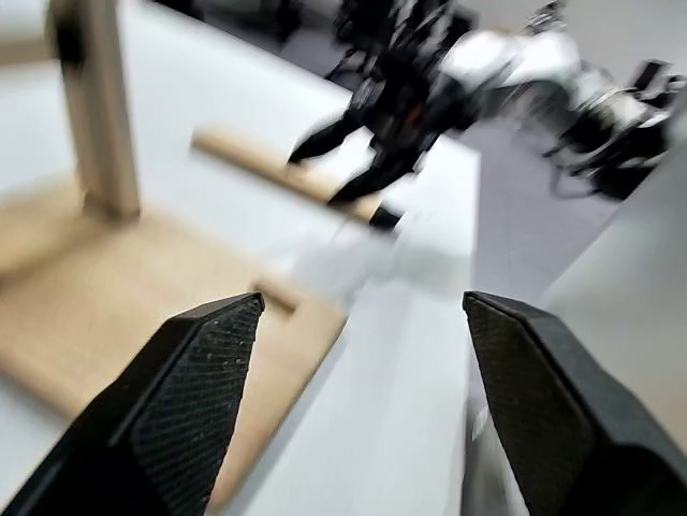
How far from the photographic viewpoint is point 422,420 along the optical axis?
9.11 inches

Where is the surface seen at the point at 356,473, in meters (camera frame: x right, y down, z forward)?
(0.002, 0.116, 0.195)

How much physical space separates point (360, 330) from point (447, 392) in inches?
3.25

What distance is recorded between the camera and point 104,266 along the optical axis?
0.204m

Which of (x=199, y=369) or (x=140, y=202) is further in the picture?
(x=140, y=202)

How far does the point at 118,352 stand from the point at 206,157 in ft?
0.813

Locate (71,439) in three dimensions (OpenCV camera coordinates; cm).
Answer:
(-4.3, 2.4, 4.9)

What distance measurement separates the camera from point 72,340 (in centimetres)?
17.0

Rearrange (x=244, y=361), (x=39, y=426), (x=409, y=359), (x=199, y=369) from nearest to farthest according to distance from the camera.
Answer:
(x=199, y=369), (x=244, y=361), (x=39, y=426), (x=409, y=359)

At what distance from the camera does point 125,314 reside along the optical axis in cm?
18.8

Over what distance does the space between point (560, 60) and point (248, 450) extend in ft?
1.273

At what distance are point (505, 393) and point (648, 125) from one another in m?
0.364

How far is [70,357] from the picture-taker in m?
0.164

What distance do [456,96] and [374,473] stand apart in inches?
11.56

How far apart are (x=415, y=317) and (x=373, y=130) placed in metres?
0.168

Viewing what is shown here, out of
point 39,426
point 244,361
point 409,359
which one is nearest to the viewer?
point 244,361

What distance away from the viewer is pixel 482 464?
8.86 inches

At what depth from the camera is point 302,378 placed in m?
0.199

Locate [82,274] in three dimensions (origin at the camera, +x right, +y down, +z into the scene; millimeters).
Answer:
(-163, -2, 195)

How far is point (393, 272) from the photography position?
32.7 cm

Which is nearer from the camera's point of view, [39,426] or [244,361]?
[244,361]

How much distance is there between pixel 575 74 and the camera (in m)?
0.294

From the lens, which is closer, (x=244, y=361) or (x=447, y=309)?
(x=244, y=361)
